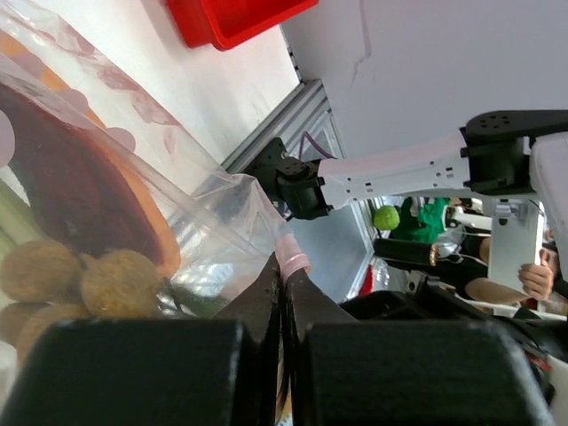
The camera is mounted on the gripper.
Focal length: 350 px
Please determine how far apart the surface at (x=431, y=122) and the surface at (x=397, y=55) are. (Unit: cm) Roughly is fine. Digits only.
15
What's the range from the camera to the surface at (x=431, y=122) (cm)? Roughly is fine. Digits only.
71
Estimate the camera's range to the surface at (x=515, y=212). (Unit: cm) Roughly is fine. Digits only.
97
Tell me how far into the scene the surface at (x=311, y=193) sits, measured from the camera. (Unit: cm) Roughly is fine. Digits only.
52
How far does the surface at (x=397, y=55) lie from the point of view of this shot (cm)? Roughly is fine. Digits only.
65
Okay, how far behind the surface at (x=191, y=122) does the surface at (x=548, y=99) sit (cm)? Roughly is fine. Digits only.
9
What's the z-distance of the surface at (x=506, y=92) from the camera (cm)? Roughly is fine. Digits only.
61
